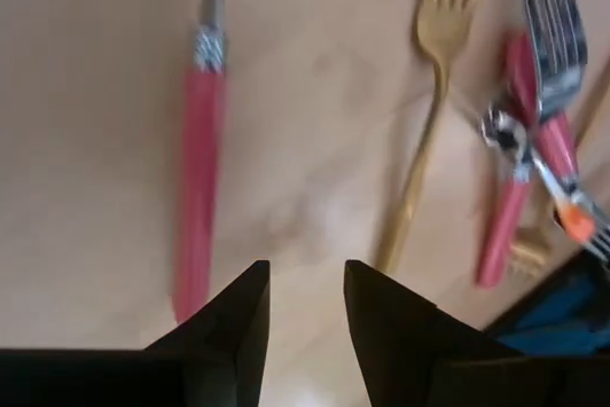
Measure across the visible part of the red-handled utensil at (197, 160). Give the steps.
Actual size ≈ 1.2 cm
Edges: (181, 160), (216, 162)
Apparent size = √((216 − 181)² + (162 − 160)²) = 35 px
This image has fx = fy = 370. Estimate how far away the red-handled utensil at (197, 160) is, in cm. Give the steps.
Distance from the camera = focal length × actual size ÷ apparent size = 370 × 1.2 ÷ 35 = 12.7 cm
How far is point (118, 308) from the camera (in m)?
0.139
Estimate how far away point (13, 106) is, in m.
0.094
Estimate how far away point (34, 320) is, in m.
0.127
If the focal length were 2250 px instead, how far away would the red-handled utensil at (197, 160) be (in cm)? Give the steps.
Distance from the camera = focal length × actual size ÷ apparent size = 2250 × 1.2 ÷ 35 = 77.1 cm
